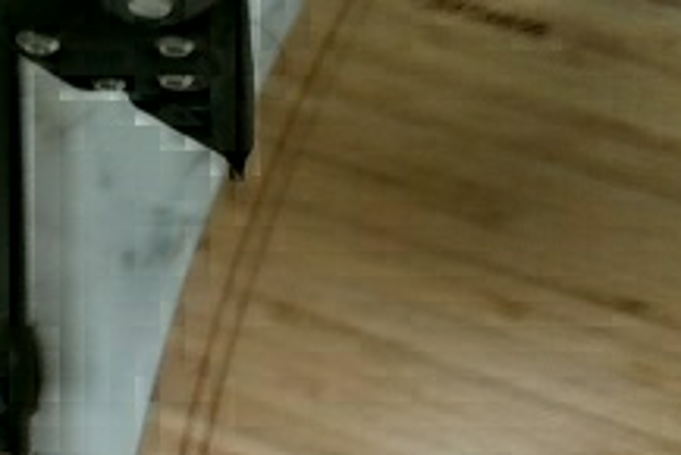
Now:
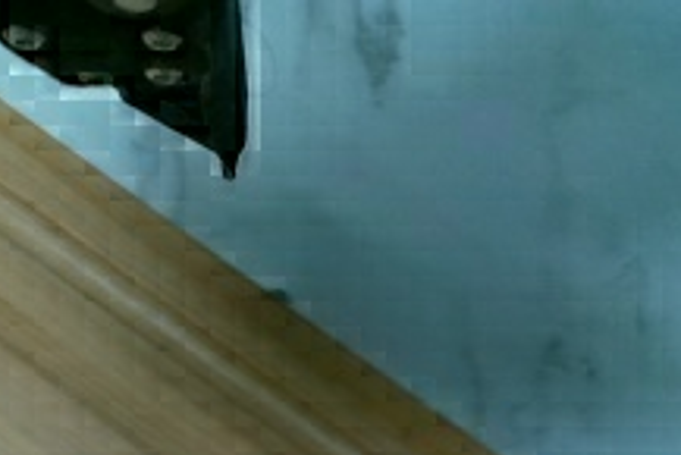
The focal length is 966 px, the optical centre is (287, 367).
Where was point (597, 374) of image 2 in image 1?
out of view
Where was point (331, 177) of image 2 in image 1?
out of view
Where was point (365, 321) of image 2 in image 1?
out of view
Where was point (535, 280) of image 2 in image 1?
out of view
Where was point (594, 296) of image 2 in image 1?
out of view
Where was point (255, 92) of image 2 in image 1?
out of view
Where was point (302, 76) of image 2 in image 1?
out of view
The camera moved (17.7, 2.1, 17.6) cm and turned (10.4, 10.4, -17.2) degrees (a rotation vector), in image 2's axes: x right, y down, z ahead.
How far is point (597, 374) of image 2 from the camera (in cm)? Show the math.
Same point in image 1: out of view, so can't triangulate
Depth by eye ≈ 21.8 cm
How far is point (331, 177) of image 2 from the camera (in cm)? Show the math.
Same point in image 1: out of view, so can't triangulate
Depth by eye ≈ 22.4 cm
